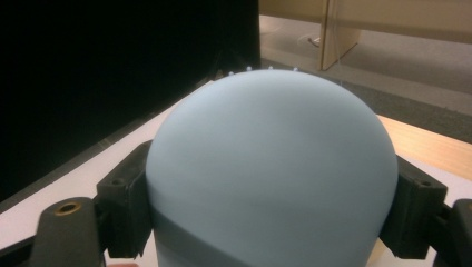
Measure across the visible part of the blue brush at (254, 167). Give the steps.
Physical span ≈ 7.6 cm
Opposite edges: (146, 167), (397, 167)
Span in the image = 397 − 146 = 251 px
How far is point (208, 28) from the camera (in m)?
1.288
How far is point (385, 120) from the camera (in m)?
0.445
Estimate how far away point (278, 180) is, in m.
0.065
